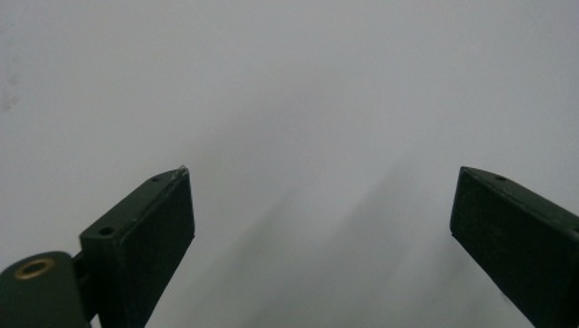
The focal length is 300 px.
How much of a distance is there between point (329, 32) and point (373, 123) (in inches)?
2.80

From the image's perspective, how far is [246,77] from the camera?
173mm

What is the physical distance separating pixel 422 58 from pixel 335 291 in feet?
0.418

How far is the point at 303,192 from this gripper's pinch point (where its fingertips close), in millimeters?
22

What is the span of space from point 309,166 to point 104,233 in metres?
0.093

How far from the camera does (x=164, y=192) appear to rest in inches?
3.07

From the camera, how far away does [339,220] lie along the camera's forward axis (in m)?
0.126

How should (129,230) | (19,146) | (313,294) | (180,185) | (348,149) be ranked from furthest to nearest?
(19,146) → (348,149) → (313,294) → (180,185) → (129,230)

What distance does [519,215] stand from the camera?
7.0cm

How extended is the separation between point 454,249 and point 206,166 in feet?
0.379

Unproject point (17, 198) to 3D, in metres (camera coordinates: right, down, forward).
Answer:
(-0.147, 0.019, 0.158)

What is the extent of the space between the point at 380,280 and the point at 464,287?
3.0 centimetres

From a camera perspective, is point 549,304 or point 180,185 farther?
point 180,185

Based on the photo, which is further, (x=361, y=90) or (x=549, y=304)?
(x=361, y=90)

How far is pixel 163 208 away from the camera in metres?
0.075

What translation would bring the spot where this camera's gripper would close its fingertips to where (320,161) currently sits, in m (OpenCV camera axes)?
(0.005, -0.008, 0.027)

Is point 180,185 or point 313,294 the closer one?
point 180,185

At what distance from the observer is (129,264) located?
61mm

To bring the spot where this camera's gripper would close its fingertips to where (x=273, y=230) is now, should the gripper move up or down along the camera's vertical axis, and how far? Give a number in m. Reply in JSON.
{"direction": "down", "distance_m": 0.021}

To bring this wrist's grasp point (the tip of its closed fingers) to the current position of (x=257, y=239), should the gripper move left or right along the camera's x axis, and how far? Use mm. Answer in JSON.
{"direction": "left", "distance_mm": 24}

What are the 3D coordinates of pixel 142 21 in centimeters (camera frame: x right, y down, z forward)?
(-10.8, -10.4, 21.5)

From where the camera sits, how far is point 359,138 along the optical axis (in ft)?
0.468

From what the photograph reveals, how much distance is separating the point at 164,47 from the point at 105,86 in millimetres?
45

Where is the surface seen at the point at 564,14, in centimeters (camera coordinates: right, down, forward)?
(14.6, -8.0, 15.7)

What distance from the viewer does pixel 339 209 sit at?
0.128m

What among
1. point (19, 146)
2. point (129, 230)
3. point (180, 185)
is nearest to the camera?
point (129, 230)

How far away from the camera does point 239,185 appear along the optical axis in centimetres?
14.1
